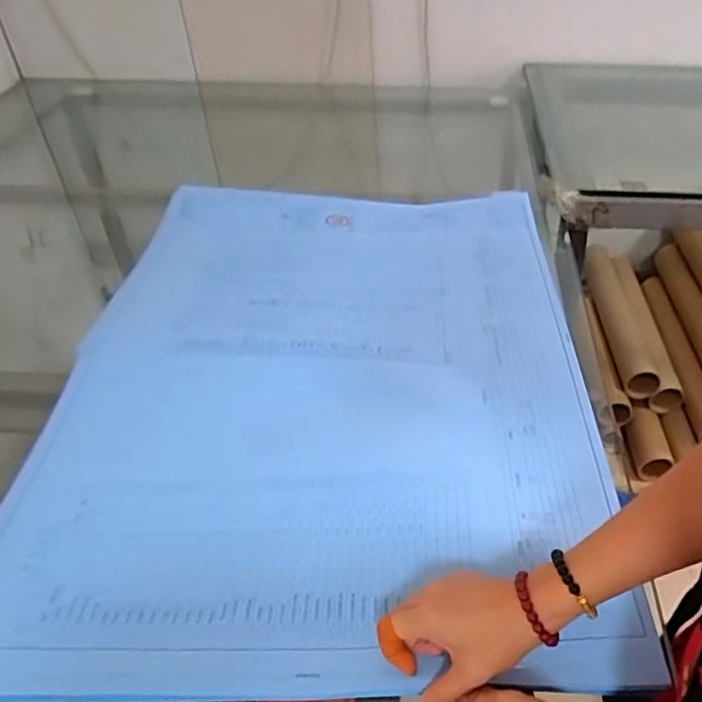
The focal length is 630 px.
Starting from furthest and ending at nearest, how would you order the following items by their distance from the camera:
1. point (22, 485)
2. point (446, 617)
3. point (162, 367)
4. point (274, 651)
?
1. point (162, 367)
2. point (22, 485)
3. point (274, 651)
4. point (446, 617)

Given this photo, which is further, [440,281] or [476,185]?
[476,185]

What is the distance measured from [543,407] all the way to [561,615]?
0.316m

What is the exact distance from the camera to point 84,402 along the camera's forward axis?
75.5 cm

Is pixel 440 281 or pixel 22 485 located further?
pixel 440 281

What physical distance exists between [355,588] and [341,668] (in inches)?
2.90

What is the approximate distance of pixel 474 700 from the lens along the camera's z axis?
1.410 feet

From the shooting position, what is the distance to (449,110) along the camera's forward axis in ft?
5.978

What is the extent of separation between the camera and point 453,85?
191.9 centimetres

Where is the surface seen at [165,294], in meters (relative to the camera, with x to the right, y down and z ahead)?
(-0.244, -0.069, 0.915)

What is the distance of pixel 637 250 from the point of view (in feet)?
6.466

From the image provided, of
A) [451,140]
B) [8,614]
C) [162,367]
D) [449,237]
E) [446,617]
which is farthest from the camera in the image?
[451,140]

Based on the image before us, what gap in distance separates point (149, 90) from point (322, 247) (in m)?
1.298

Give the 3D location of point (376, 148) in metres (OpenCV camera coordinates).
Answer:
(0.085, -0.554, 1.898)

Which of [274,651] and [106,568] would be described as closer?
[274,651]

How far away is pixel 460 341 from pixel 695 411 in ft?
3.245

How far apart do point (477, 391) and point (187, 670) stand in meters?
0.430

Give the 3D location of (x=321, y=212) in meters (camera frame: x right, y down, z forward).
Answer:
(-0.043, -0.233, 1.177)

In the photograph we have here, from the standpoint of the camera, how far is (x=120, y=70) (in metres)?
2.600

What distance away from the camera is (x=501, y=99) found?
5.829 ft

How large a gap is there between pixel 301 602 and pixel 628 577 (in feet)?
0.909

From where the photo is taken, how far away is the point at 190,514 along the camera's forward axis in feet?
2.112

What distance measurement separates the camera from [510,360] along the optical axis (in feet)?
2.557
